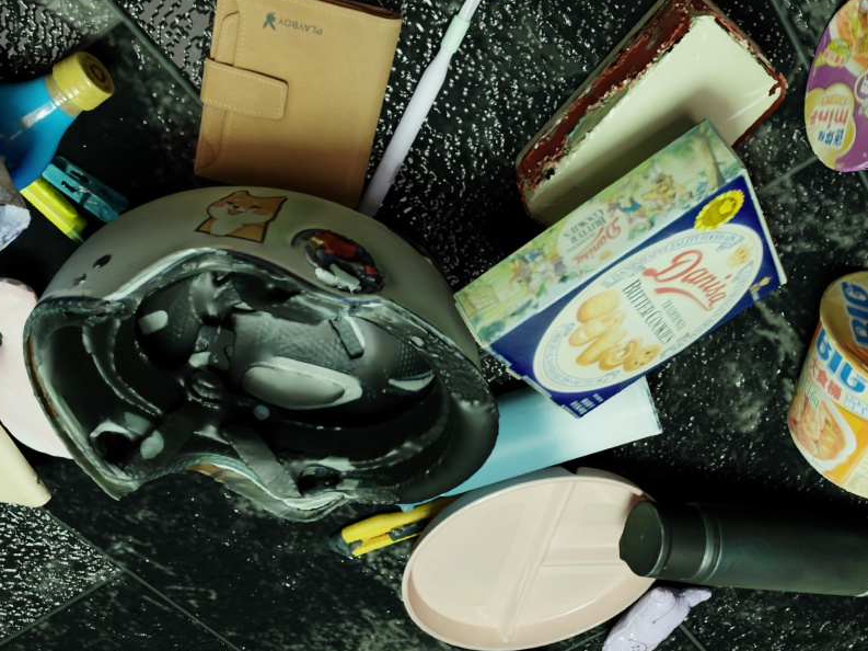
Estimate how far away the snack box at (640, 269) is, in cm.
64.1
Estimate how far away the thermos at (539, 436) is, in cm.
76.2
